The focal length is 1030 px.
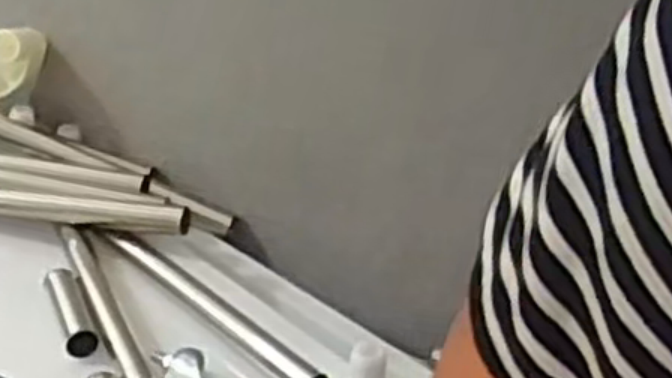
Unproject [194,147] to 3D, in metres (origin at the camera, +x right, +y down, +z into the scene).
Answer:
(-0.110, -0.032, 0.803)

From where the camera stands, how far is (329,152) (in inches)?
30.32

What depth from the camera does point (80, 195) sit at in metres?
0.743

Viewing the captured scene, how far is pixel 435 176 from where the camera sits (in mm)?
759

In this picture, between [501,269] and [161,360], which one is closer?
[501,269]

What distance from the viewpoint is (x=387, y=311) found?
0.766 meters

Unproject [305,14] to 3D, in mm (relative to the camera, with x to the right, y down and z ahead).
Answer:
(-22, -124, 740)

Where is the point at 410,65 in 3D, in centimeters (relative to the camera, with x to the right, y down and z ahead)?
(5.2, -8.7, 74.1)

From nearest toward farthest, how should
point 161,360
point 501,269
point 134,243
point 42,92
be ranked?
point 501,269 < point 161,360 < point 134,243 < point 42,92

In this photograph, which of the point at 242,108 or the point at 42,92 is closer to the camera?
the point at 242,108

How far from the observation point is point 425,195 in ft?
2.500

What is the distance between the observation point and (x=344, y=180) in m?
0.772

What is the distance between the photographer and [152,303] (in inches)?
27.79

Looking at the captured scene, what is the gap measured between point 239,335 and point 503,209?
337mm

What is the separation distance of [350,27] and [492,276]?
16.50 inches

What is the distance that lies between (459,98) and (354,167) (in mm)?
91

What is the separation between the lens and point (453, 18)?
0.723 m

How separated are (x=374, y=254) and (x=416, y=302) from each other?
0.154ft

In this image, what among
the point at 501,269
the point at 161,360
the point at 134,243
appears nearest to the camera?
the point at 501,269

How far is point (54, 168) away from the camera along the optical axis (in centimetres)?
76.6

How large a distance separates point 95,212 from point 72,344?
0.408 ft

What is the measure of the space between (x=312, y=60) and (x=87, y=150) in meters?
0.208
